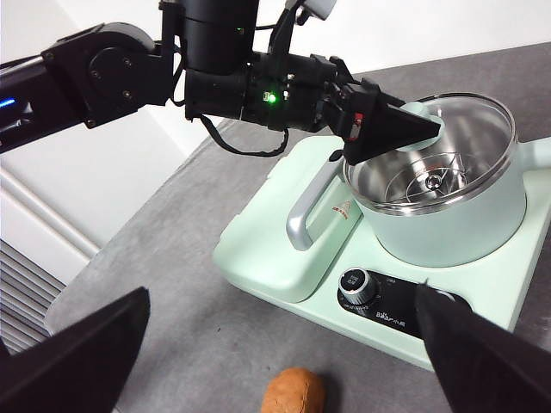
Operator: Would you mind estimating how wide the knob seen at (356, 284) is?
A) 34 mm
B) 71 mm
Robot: A
